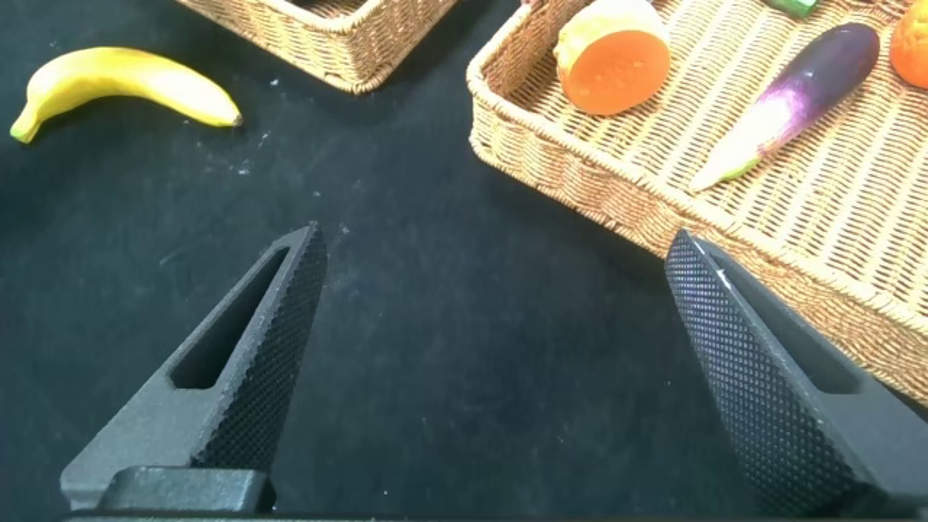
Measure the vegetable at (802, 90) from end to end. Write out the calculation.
True span ≈ 16.9 cm
Edges: (691, 187), (873, 30)
Span in the image = √((873 − 691)² + (187 − 30)²) = 240 px
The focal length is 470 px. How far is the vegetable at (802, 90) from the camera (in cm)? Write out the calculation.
Depth = focal length × true span ÷ span in the image = 470 × 16.9 ÷ 240 = 33.1 cm
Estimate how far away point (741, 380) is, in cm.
9.3
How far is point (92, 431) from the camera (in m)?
0.29
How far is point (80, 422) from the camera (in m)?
0.30
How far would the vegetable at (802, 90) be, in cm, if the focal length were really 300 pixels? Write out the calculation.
Depth = focal length × true span ÷ span in the image = 300 × 16.9 ÷ 240 = 21.1 cm
